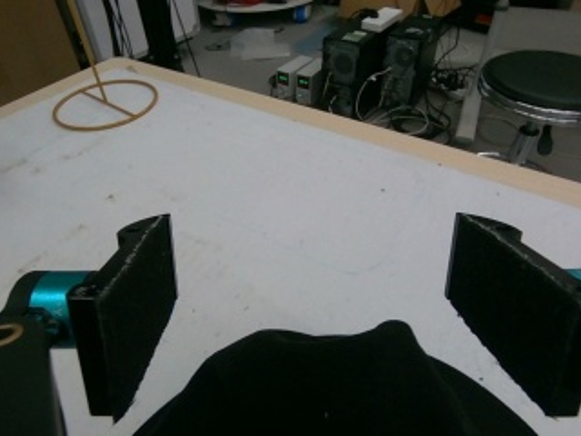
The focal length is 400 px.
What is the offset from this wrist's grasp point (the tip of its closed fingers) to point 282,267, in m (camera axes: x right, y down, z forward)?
(-0.011, 0.037, 0.249)

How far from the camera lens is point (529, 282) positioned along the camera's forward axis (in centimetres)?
7.8

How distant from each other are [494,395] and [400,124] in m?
1.59

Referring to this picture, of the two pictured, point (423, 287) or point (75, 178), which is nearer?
point (423, 287)

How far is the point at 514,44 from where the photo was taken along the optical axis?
159.4 cm

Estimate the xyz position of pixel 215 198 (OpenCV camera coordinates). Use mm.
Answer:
(-84, -21, 434)

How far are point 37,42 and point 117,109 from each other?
1.59 meters

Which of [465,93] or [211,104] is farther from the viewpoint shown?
[465,93]

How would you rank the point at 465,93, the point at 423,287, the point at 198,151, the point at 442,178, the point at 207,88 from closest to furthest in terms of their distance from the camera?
the point at 423,287 → the point at 442,178 → the point at 198,151 → the point at 207,88 → the point at 465,93

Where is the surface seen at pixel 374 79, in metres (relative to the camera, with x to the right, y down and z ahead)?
(0.351, -0.582, 1.668)

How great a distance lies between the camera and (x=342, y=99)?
1.70 metres

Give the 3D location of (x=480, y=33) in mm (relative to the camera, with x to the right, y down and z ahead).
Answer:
(1182, -1153, 2515)

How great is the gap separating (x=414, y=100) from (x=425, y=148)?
1436mm

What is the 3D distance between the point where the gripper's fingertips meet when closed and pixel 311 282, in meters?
0.24

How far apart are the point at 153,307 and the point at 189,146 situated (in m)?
0.45

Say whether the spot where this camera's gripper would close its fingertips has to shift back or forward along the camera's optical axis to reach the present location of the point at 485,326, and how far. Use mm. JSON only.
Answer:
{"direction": "back", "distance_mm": 21}

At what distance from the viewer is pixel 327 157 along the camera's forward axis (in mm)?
485

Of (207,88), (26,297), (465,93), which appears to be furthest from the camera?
(465,93)

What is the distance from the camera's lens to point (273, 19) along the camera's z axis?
287.0 cm

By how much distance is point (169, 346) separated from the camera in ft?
1.00

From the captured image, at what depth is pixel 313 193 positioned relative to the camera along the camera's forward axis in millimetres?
437

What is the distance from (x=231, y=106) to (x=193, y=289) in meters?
0.34

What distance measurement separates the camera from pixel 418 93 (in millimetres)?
1832

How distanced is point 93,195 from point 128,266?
41.8 cm

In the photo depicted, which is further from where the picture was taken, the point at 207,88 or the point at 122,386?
the point at 207,88

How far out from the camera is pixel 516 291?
8.1cm

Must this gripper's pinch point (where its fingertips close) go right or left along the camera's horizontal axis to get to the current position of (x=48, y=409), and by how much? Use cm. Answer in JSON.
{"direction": "left", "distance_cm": 3.2}
